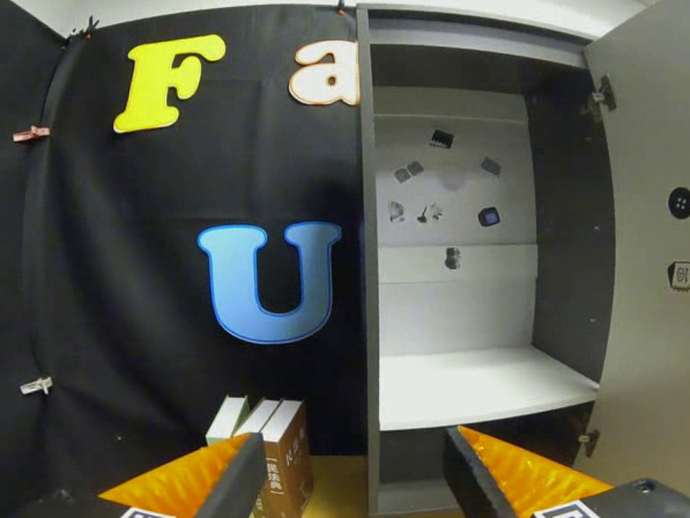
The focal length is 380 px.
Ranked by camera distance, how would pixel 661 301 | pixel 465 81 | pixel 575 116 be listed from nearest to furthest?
pixel 661 301 → pixel 575 116 → pixel 465 81

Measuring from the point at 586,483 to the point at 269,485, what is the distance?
0.576 m

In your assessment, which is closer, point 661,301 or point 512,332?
point 661,301

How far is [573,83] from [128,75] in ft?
3.355

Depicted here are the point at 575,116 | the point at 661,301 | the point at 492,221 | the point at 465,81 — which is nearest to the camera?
the point at 661,301

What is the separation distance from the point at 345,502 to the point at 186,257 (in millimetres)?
708

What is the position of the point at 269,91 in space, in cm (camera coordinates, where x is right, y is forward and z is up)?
(-18.4, 80.7, 46.4)

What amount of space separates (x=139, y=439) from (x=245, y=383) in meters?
0.376

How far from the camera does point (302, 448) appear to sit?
60.7 centimetres

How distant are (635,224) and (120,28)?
1299 mm

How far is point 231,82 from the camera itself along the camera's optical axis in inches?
31.04

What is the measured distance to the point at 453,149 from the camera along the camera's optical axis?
0.719m

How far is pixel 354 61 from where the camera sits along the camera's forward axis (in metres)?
0.827

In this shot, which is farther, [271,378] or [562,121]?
[271,378]

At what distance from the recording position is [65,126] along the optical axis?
0.696 metres

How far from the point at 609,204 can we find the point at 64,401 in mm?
1271

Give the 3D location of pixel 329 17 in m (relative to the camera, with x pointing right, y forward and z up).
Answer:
(-0.044, 0.818, 0.758)

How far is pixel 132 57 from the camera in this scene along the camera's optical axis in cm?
72.9

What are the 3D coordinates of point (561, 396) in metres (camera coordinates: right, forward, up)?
(0.325, 0.452, -0.234)

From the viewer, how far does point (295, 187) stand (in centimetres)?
82.5

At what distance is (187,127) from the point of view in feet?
2.550

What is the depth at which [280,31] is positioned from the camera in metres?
0.794

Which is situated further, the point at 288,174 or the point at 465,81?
the point at 288,174
